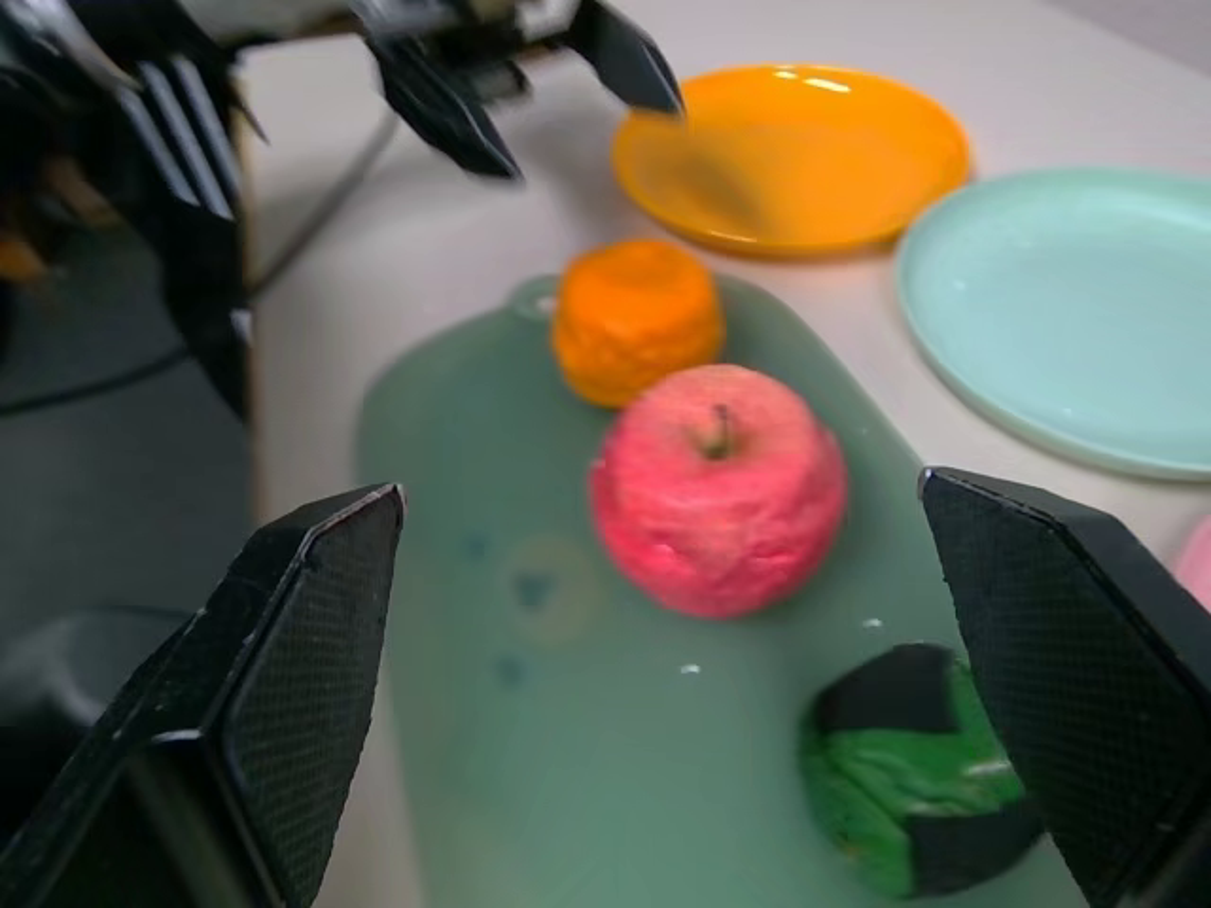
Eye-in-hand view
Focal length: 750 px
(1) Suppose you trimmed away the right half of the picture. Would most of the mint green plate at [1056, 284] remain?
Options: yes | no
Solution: no
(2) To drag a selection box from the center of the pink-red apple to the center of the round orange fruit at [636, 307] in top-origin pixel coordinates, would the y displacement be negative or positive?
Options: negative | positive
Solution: negative
